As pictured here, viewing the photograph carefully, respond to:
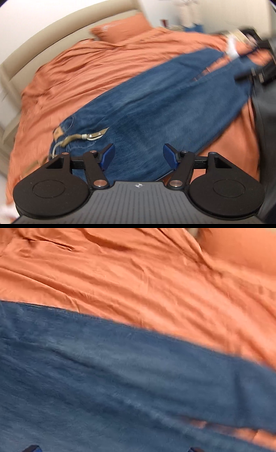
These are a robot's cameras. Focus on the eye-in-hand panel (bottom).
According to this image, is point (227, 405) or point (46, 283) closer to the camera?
point (227, 405)

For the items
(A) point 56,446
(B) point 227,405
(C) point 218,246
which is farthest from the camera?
(C) point 218,246

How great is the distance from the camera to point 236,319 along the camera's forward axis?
2.452 feet

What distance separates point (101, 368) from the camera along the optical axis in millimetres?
475

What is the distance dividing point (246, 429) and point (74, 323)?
1.348 ft

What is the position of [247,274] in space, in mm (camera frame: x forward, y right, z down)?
(1150, 492, -308)

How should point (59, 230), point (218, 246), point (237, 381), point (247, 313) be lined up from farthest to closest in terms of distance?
point (218, 246) > point (59, 230) > point (247, 313) > point (237, 381)

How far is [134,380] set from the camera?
466mm

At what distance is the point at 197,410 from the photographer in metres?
0.429

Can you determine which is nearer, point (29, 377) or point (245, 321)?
point (29, 377)

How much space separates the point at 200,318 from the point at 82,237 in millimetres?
684

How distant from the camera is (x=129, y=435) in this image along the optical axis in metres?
0.355

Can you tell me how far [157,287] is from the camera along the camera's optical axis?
831mm

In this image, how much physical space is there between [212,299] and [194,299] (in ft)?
0.245

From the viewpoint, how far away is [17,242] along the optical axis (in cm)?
104.6

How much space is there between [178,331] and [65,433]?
1.246 ft

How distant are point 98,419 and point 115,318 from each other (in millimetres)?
321

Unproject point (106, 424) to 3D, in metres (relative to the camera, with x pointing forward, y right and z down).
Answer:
(0.362, -0.043, 0.116)

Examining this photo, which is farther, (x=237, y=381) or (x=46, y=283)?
(x=46, y=283)

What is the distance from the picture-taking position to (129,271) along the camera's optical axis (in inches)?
36.40

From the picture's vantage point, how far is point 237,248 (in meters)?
1.236

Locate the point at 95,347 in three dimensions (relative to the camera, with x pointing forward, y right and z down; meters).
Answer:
(0.534, -0.082, 0.013)

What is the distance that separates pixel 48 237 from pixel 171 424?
1.017m
